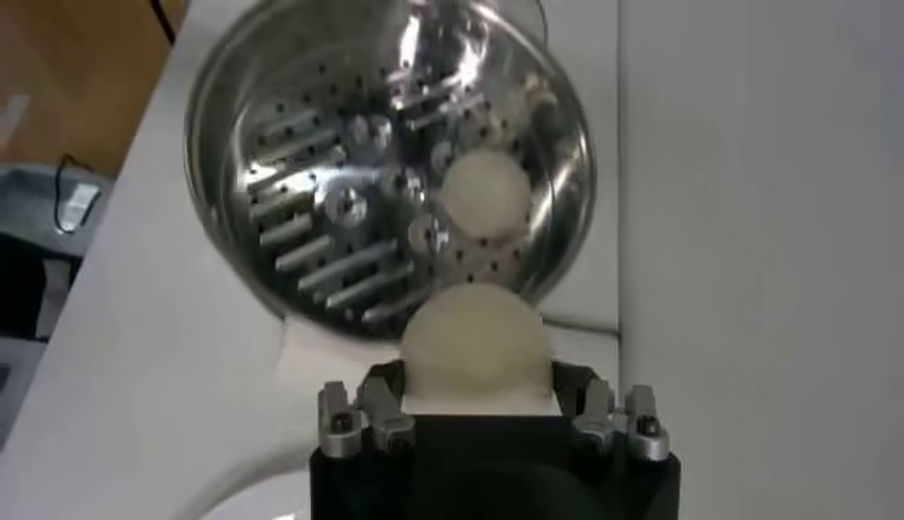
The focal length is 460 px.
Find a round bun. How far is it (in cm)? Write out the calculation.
Location: (485, 191)
Edge pixels: (463, 156), (512, 232)
Apparent size = sqrt((512 - 463)^2 + (232 - 156)^2) = 90 px
Physical size ≈ 7.5 cm
Depth = focal length * physical size / apparent size = 460 * 7.5 / 90 = 38.3 cm
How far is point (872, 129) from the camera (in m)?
0.301
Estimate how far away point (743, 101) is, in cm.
41.5
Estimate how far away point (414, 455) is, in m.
0.146
